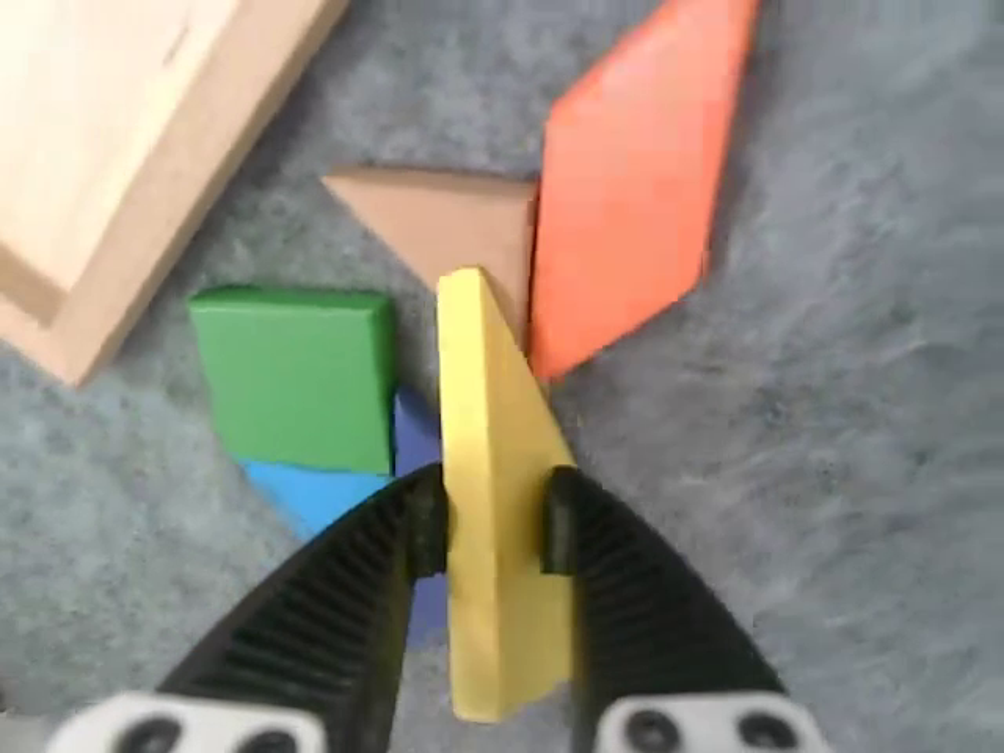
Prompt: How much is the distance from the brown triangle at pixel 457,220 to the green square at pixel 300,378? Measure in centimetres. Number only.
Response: 4.6

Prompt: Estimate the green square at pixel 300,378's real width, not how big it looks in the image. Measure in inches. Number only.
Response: 1.5

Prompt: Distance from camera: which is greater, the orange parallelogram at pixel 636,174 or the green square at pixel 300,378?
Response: green square

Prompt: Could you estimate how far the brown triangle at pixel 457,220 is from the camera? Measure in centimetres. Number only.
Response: 12.1

